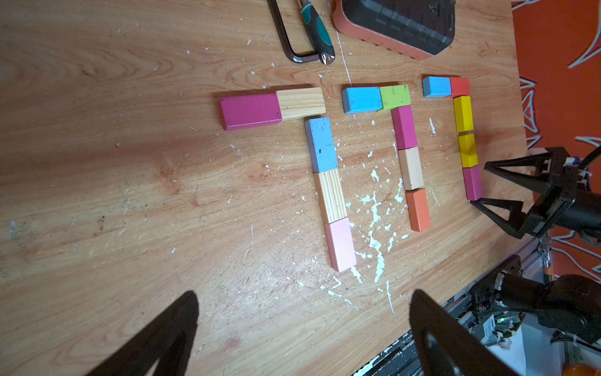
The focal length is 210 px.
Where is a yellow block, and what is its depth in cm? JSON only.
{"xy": [462, 102], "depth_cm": 39.0}
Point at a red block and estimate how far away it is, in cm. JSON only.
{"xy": [460, 84], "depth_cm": 39.6}
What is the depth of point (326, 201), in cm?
25.8
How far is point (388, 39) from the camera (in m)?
0.29
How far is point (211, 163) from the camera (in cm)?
21.4
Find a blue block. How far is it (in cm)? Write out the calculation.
Location: (318, 129)
Edges: (308, 147), (333, 142)
Size in pixels = sqrt((333 - 308)^2 + (147 - 142)^2) = 25 px
Real size ≈ 3.1 cm
Depth = focal length * real size / size in pixels = 210 * 3.1 / 25 = 26.0 cm
